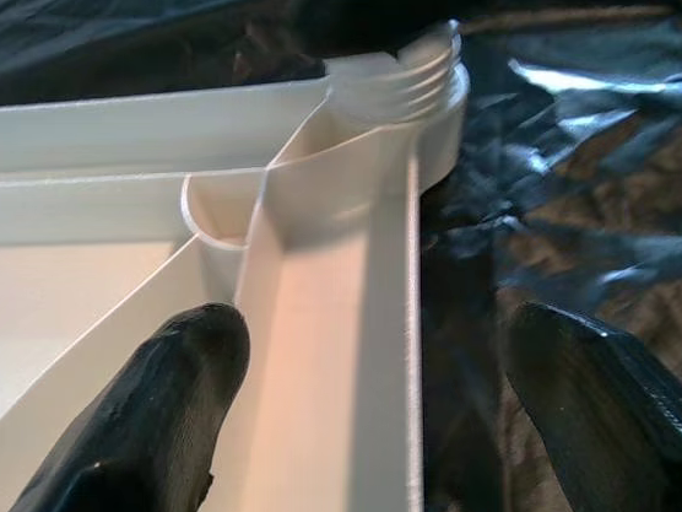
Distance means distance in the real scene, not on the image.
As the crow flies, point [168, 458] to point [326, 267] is 0.15 m.
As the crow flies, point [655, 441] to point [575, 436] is 0.02 m.
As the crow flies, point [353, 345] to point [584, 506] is 0.11 m.
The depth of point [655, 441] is 0.06 m.
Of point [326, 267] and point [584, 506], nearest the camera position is point [584, 506].
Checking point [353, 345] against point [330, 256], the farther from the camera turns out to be point [330, 256].
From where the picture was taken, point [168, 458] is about 0.07 m away.
